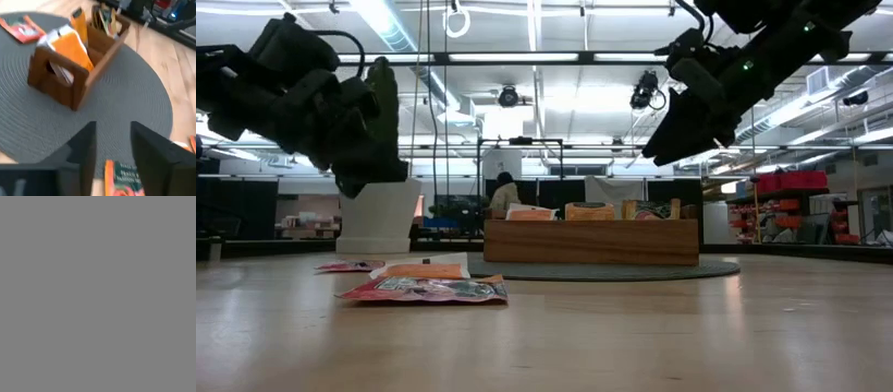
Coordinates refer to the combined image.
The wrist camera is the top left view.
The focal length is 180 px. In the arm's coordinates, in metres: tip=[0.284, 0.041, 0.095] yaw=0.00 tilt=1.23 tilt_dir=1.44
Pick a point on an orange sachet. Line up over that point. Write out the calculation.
Orange sachet: at (121, 178)
Where the gripper would land: (73, 192)
Offset right in the image ≈ 0.051 m
Offset up in the image ≈ 0.021 m
Image right, in the arm's axes = (cos(yaw), sin(yaw)) = (cos(0.00), sin(0.00)) = (1.000, 0.000)
Image up, in the arm's axes = (-sin(yaw), cos(yaw)) = (0.000, 1.000)
Move = offset right × image right + offset up × image up = 0.051 × (1.000, 0.000) + 0.021 × (0.000, 1.000) = (0.051, 0.021) m
Target = tip + move = (0.284, 0.041) + (0.051, 0.021) = (0.335, 0.062) m
Length of the move = √(0.051² + 0.021²) = 0.055 m
Lined up before the move (within 0.02 m)? 0.055 ≥ 0.02, so no
